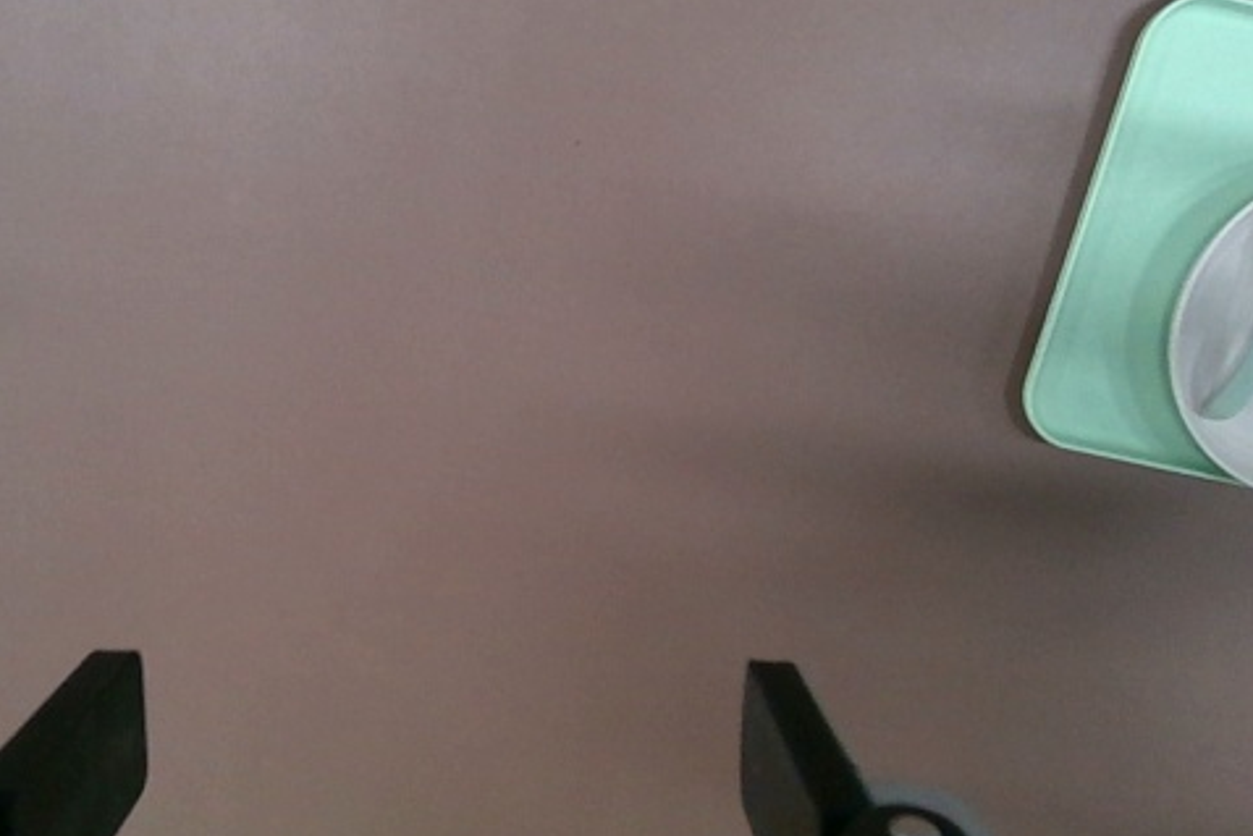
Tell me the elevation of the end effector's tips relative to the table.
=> about 43.9 cm
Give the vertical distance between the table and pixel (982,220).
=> about 0.0 cm
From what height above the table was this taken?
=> about 58.8 cm
